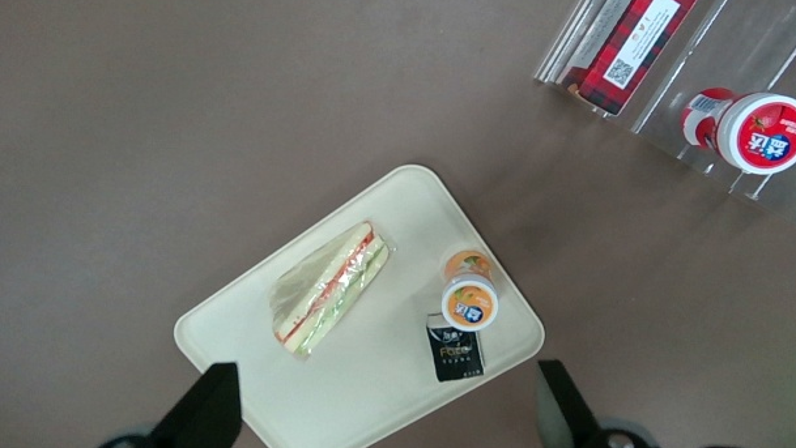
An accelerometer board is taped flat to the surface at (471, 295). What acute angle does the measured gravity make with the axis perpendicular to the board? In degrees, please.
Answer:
7
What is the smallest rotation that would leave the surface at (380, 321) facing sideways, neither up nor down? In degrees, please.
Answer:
87
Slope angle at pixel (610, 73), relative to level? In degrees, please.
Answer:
9
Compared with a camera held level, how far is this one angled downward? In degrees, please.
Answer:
74
